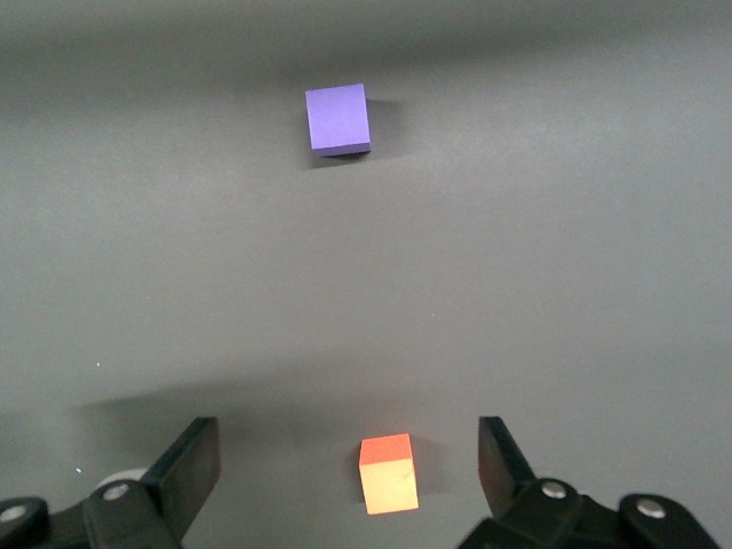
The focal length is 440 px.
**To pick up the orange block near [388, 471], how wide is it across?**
2.5 inches, roughly.

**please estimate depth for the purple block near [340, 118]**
Approximately 18.2 inches.

